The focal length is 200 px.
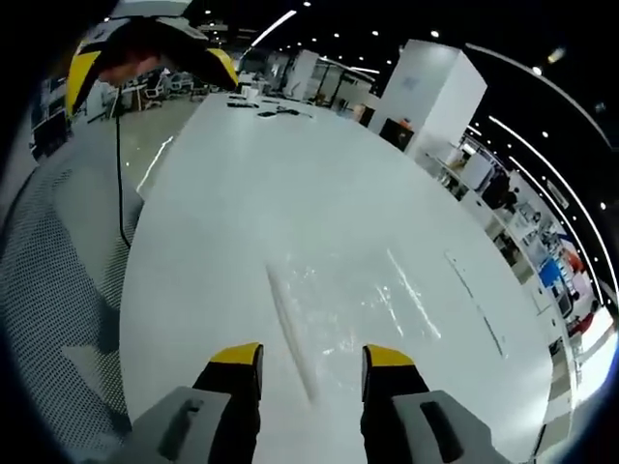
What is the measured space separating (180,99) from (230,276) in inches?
250.70

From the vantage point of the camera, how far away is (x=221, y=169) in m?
0.346

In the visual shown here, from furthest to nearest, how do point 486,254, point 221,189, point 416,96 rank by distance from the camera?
point 416,96 > point 486,254 > point 221,189

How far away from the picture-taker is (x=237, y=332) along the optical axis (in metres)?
0.172

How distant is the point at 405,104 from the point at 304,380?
10.370 ft

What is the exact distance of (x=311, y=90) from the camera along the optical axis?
15.242 feet

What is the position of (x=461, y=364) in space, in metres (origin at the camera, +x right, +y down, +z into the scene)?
(0.231, 0.180, 0.208)

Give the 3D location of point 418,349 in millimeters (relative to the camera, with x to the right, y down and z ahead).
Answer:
(139, 132, 213)

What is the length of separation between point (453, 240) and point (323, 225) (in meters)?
0.409

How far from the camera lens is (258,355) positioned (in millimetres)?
93

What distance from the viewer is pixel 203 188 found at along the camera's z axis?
0.294 m

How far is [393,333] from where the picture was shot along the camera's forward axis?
22.2cm

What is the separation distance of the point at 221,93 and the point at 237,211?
1.468 metres

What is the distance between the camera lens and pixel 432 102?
1758mm

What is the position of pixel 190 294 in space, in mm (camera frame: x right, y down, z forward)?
(-123, 48, 178)

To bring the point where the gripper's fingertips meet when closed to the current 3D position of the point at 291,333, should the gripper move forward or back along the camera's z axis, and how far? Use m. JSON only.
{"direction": "forward", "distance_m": 0.061}

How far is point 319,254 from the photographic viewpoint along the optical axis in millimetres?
274

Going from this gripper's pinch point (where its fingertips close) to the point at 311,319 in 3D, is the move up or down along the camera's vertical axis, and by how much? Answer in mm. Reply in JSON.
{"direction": "down", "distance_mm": 21}

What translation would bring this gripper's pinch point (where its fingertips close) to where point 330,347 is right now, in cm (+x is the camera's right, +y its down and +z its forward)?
(0.8, 4.7, 6.2)

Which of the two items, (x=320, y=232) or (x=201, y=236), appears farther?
(x=320, y=232)

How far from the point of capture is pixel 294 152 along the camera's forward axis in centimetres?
50.2

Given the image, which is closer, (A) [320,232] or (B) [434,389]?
(B) [434,389]

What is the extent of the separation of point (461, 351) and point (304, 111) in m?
1.341

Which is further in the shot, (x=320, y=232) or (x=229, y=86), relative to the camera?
(x=320, y=232)

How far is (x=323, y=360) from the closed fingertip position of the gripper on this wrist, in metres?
0.075

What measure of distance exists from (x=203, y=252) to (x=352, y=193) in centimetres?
32.9

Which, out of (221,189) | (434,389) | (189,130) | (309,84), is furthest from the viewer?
(309,84)
